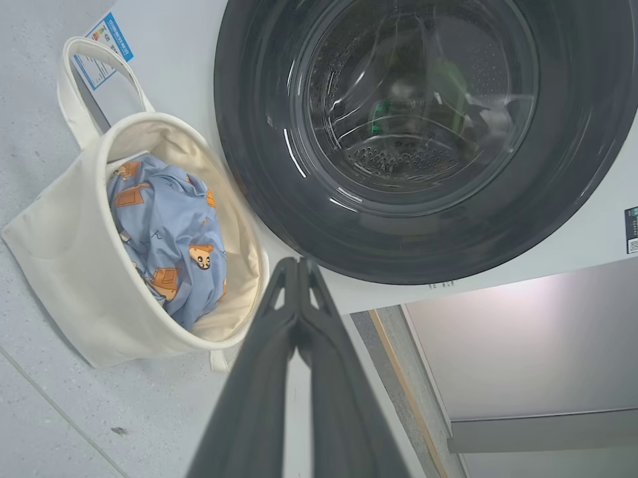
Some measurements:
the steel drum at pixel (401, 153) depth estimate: 48.0 centimetres
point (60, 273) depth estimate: 37.2 centimetres
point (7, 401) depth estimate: 36.0 centimetres
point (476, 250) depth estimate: 45.2 centimetres
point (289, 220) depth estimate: 50.1 centimetres
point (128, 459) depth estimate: 46.6 centimetres
